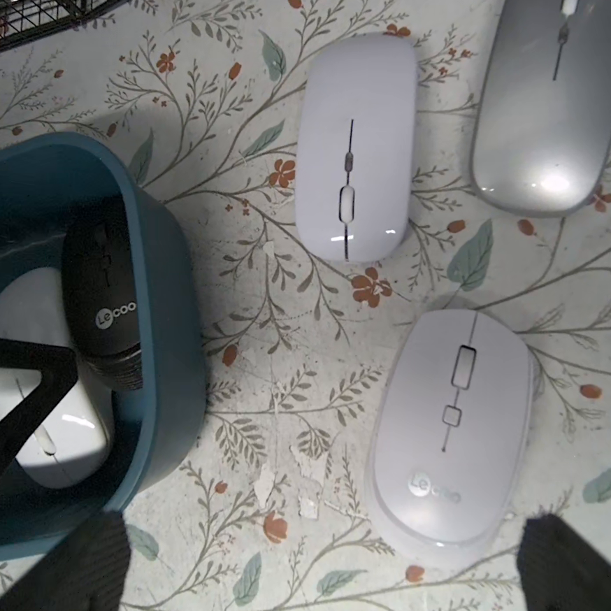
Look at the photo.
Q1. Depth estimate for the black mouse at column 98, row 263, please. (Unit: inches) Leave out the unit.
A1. 9.5

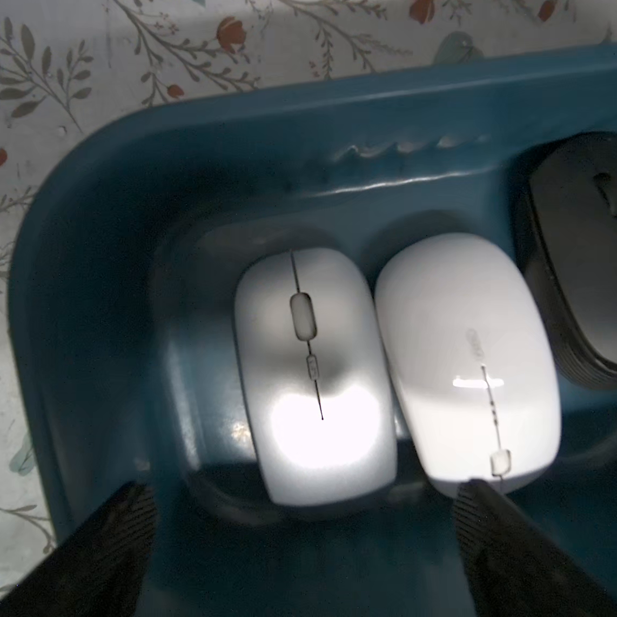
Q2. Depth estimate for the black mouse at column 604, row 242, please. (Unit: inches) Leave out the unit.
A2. 5.3

